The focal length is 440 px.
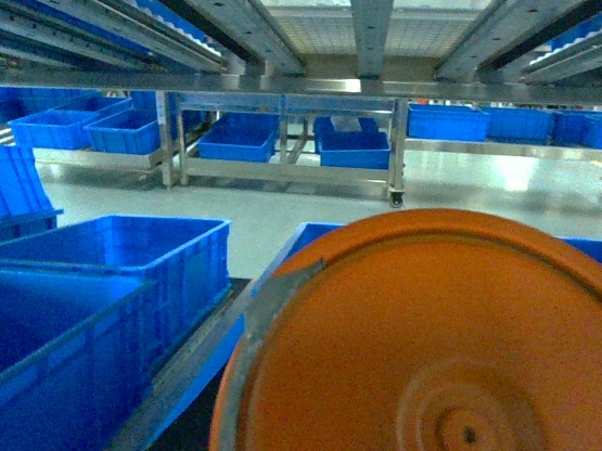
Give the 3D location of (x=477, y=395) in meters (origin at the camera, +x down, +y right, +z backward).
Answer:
(0.050, 0.052, -0.125)

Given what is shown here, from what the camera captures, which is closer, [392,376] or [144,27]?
[392,376]

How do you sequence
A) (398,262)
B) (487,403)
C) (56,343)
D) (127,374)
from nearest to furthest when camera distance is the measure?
1. (487,403)
2. (398,262)
3. (56,343)
4. (127,374)

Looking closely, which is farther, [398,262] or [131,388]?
[131,388]

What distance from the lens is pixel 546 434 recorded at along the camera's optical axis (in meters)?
0.12

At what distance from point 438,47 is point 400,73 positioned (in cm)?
10.7

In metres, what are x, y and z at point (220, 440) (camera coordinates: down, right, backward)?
(0.063, -0.023, -0.128)

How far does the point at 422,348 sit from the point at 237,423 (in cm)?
6.0

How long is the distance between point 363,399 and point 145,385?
0.55m

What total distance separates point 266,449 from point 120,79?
909 millimetres

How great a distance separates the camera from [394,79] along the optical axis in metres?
0.82

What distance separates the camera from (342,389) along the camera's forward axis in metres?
0.13

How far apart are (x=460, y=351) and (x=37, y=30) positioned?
68.8 cm

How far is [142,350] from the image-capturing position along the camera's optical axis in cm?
58.9

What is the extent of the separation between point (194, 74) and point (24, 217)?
0.49m

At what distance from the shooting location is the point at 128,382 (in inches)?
21.96

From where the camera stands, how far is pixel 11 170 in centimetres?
97.3

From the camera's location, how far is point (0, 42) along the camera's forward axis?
28.17 inches

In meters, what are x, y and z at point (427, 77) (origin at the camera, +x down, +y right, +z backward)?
(-0.280, 0.240, -0.810)

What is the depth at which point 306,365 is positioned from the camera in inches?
5.31

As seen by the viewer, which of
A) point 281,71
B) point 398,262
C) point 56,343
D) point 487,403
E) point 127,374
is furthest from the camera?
point 281,71

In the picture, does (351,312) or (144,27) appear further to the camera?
(144,27)

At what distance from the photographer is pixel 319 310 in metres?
0.14
